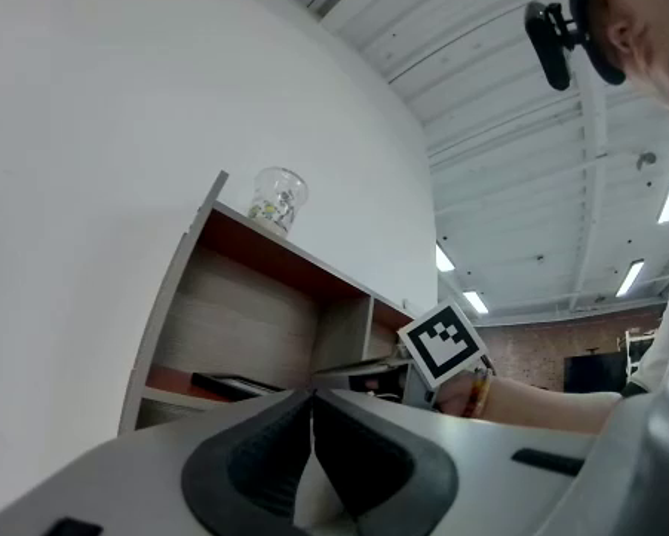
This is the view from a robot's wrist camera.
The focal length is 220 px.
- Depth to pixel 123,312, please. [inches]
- 9 inches
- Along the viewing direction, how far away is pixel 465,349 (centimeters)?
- 19 centimeters
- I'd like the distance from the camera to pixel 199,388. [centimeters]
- 21 centimeters
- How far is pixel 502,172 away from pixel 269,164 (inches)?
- 83 inches
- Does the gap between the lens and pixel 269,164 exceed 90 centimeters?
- No
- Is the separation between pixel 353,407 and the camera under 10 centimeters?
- Yes
